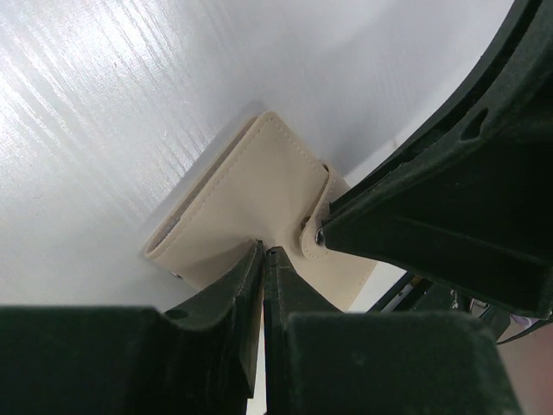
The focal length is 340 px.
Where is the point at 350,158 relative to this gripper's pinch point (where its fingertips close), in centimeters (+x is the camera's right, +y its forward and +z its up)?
(4.5, 3.5, 4.8)

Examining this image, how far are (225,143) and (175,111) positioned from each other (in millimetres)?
24

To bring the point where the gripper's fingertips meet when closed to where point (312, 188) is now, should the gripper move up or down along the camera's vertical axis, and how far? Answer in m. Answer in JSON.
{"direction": "up", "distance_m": 0.029}

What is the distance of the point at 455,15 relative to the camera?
20.5 cm

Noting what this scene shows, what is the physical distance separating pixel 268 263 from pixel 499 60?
0.096m

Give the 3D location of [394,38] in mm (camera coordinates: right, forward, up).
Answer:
(63, 183, 95)

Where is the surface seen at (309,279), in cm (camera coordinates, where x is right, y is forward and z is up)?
(1.6, 17.2, -3.4)

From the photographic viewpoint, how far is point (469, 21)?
0.212m

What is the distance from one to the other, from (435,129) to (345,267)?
0.089 meters

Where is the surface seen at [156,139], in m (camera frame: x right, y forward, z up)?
(-0.047, 0.131, 0.028)

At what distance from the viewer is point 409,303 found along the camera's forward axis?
249 millimetres

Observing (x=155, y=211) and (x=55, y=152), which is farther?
(x=155, y=211)

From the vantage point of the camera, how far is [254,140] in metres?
0.140

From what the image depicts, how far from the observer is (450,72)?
0.697 ft

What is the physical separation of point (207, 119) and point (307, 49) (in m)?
0.059

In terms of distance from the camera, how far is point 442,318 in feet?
0.111

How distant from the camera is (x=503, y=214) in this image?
0.101m

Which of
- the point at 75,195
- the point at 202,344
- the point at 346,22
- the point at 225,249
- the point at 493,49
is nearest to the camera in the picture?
the point at 202,344

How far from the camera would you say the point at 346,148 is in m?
0.181

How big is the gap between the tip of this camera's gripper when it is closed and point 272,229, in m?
0.012

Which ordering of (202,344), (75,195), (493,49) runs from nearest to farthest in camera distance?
(202,344), (493,49), (75,195)

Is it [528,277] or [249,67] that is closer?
[528,277]

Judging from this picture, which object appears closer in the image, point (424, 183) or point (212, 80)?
point (424, 183)

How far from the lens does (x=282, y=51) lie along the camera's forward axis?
0.151 metres

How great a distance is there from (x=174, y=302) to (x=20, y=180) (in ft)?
0.243

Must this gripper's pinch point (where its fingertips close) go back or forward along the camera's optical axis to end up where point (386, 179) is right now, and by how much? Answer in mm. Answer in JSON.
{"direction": "back", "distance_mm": 30}

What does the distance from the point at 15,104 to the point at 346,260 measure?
0.152 m
